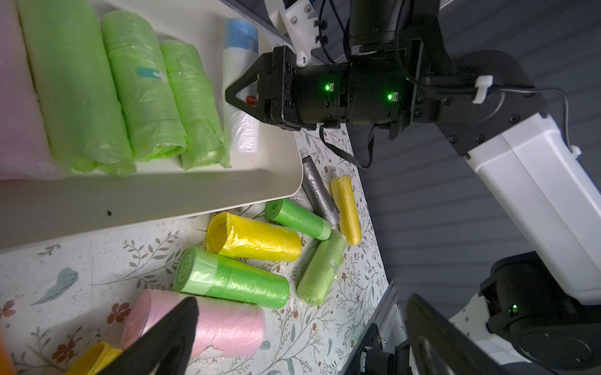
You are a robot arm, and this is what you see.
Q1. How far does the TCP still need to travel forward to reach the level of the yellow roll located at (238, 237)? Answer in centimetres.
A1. 13.6

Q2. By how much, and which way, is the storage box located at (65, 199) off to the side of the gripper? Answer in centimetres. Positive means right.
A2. -19.9

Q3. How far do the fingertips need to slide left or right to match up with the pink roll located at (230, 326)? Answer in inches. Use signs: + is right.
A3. -2.8

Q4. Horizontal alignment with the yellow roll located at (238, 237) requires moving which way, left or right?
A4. left

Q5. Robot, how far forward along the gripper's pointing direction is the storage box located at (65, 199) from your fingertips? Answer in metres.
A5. 0.093

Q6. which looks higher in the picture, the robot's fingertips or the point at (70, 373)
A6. the robot's fingertips

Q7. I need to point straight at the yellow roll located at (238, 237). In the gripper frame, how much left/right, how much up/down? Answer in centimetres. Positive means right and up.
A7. (-7.2, -7.5)

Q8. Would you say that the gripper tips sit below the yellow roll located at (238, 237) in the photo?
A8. yes

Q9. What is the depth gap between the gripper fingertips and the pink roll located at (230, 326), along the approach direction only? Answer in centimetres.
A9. 7.2

